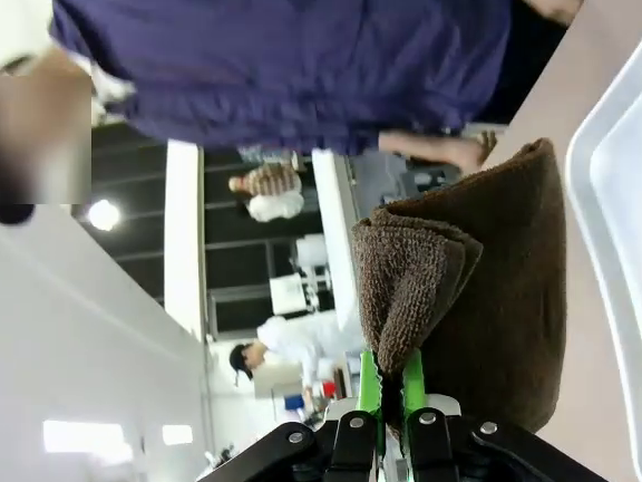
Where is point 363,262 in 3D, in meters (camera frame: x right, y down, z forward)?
(0.014, 0.007, 0.130)

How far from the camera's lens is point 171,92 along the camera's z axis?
525 millimetres

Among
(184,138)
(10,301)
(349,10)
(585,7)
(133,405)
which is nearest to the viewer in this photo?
(585,7)

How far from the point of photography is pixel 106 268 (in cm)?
302.3

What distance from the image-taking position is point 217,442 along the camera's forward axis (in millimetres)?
5414

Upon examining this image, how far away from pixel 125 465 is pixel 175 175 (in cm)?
484.1

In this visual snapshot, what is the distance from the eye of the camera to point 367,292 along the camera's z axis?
130 millimetres

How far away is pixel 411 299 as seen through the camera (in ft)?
0.39

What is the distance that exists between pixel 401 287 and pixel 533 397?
82 mm

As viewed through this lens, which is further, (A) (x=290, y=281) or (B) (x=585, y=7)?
(A) (x=290, y=281)

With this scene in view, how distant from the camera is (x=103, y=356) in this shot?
104.89 inches

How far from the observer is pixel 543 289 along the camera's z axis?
0.14 m

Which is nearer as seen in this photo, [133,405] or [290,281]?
[133,405]

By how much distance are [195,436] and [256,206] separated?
314.2 cm

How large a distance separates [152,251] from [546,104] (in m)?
6.22

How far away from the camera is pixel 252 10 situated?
0.42 m

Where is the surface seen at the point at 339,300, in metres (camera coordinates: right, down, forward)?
(0.097, 0.310, 2.099)

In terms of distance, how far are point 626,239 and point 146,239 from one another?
641.4 centimetres

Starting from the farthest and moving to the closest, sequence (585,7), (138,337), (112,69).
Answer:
1. (138,337)
2. (112,69)
3. (585,7)

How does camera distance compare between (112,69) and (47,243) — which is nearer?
(112,69)

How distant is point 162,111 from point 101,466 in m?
2.69

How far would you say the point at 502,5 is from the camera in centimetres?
44.1

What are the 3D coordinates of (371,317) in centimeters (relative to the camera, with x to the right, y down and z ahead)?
(1.7, 2.5, 12.9)
